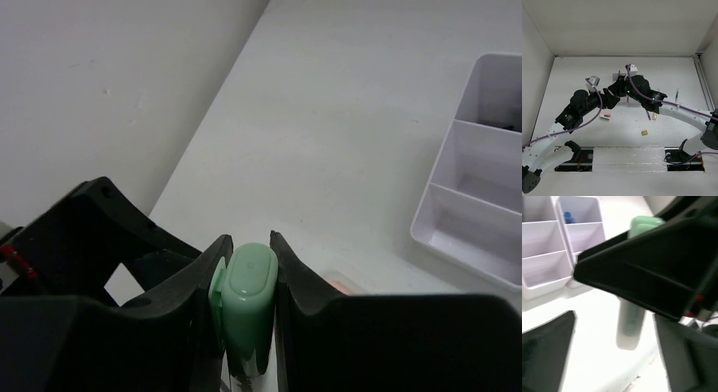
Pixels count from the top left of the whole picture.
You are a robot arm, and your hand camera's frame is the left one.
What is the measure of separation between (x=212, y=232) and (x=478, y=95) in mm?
404

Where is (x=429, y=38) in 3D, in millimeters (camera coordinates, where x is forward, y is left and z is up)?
(416, -219, 209)

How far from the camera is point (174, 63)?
60.9 centimetres

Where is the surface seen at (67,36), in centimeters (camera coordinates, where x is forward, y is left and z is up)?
(49.1, 30.1, 24.9)

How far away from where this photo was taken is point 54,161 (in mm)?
544

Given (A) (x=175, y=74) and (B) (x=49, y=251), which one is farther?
(A) (x=175, y=74)

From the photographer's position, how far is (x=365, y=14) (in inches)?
19.40

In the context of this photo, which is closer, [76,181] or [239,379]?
[239,379]

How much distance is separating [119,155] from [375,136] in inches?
18.15

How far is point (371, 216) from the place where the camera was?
15.32 inches

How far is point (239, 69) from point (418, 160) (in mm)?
406

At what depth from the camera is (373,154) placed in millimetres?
413

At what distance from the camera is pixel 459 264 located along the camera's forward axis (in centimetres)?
30.7

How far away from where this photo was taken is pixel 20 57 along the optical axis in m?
0.466

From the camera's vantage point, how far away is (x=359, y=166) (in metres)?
0.419

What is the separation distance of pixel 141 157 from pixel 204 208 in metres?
0.182

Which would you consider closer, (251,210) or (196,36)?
(251,210)

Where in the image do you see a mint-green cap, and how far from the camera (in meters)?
[247, 285], 0.088 meters
